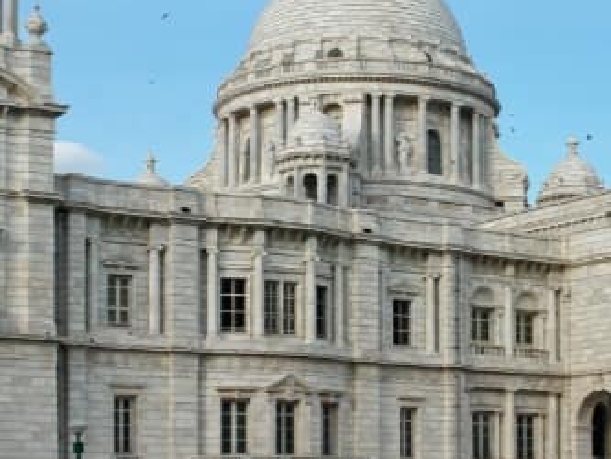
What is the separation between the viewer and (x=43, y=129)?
58.9 metres

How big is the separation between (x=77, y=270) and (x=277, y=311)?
8.57 meters

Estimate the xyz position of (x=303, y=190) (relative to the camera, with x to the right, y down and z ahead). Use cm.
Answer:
(-8, -166, 7749)

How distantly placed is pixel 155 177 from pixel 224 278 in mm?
9150

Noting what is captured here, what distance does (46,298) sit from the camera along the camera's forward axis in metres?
58.5

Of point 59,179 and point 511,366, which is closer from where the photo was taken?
point 59,179

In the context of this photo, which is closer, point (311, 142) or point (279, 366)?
point (279, 366)

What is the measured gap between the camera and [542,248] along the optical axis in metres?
73.5

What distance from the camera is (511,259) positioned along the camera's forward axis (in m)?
72.8

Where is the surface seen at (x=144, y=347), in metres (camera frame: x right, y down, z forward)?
(-5.47, 4.01, 62.37)

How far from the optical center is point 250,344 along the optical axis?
64802 mm

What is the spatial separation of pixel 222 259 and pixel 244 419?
568 centimetres

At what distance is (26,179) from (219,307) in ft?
32.3

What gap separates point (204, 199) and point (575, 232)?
17367 millimetres

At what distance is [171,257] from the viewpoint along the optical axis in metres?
63.5

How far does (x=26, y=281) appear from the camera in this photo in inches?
2288

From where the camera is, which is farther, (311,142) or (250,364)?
(311,142)

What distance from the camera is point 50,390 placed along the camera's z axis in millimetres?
58234

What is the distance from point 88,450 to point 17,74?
1257cm

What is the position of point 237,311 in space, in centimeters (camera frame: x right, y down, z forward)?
(-242, 292, 6572)

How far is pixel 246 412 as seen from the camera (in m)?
64.8
